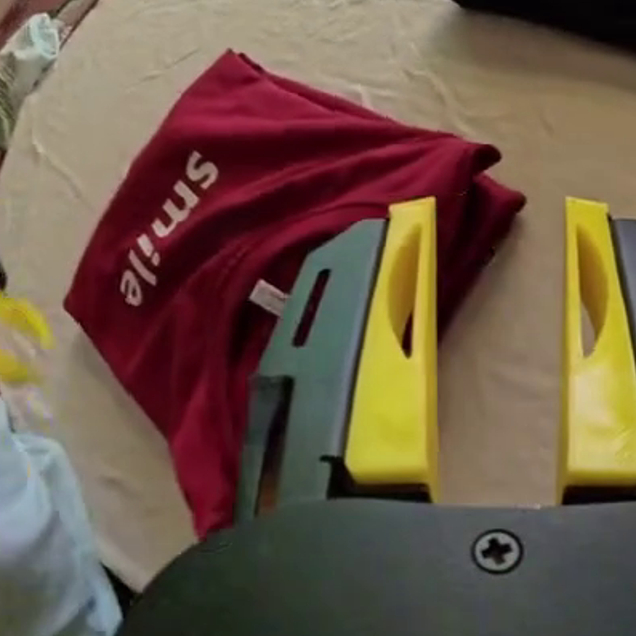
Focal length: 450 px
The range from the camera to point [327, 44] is 38 cm.
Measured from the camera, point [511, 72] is 28 cm away.
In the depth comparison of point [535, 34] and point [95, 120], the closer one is point [535, 34].
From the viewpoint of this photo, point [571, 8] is 24 cm away.
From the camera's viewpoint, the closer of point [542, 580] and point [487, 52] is point [542, 580].
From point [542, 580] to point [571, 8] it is 36 cm.
